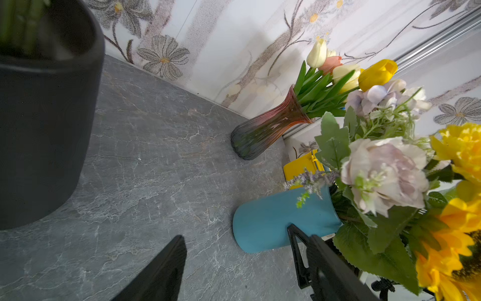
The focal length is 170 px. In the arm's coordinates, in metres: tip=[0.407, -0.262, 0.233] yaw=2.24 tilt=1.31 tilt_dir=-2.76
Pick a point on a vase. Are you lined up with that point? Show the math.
Vase: at (260, 224)
Spot straight below the gripper: (119, 277)
Offset right in the image ≈ 0.170 m
Offset up in the image ≈ 0.078 m
Image right, in the arm's axes = (cos(yaw), sin(yaw)) = (cos(2.24), sin(2.24)) = (-0.620, 0.784)
Image up, in the arm's axes = (-sin(yaw), cos(yaw)) = (-0.784, -0.620)
Move = offset right × image right + offset up × image up = 0.170 × (-0.620, 0.784) + 0.078 × (-0.784, -0.620) = (-0.167, 0.085) m
New position = tip + move = (0.407, -0.262) + (-0.167, 0.085) = (0.240, -0.177) m
Distance to move = √((-0.167)² + 0.085²) = 0.187 m
Lined up (within 0.02 m)? 0.187 ≥ 0.02, so no
